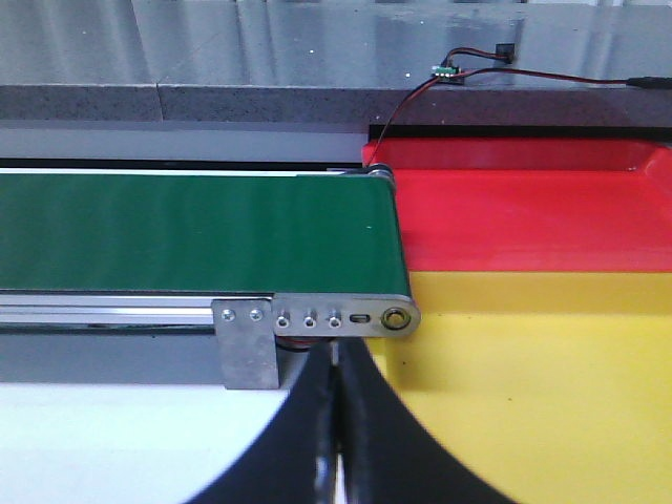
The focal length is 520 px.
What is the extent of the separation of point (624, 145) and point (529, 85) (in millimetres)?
129

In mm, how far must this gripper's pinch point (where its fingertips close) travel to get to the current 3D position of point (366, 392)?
29

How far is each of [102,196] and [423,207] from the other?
289 mm

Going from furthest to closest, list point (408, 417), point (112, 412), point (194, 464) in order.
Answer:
point (112, 412) > point (194, 464) > point (408, 417)

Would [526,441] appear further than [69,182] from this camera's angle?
No

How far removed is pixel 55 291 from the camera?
0.949ft

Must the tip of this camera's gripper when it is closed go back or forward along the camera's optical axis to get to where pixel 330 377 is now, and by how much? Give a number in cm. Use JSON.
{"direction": "back", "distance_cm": 2.3}

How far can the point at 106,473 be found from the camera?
0.272 m

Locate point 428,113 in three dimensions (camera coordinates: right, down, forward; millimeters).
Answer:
(100, -131, 540)

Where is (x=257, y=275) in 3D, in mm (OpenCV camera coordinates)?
(-44, 21, 301)

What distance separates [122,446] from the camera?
0.938 feet

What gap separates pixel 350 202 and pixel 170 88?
27.0cm

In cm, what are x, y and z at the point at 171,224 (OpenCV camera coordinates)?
(-10.9, -1.1, 35.0)

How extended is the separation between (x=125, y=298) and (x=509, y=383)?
23.2 cm

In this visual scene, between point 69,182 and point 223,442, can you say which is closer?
point 223,442

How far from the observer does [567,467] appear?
0.271 meters

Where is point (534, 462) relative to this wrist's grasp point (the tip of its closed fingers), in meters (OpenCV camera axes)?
(0.103, 0.085, 0.157)

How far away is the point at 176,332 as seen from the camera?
357 mm

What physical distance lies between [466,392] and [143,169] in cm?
44.4

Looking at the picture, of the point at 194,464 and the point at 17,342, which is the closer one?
the point at 194,464

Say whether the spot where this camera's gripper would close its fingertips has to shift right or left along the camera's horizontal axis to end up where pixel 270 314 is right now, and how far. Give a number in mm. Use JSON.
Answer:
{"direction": "left", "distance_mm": 38}

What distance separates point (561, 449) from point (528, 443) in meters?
0.017

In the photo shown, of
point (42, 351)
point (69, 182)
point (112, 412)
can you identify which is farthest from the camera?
point (69, 182)

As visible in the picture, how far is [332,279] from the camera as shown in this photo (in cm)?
29.7

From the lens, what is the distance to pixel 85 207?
369mm

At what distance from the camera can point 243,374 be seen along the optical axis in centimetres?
31.2

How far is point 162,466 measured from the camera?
275 mm
